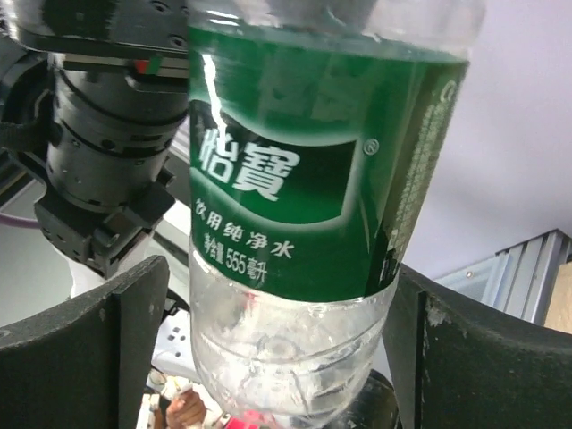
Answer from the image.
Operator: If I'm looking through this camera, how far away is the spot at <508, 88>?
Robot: 33.9 centimetres
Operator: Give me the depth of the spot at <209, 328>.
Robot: 10.9 centimetres
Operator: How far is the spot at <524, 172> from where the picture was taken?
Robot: 40.1 centimetres
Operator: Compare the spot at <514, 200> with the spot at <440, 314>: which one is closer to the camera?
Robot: the spot at <440, 314>
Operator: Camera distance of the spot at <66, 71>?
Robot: 14.7 centimetres
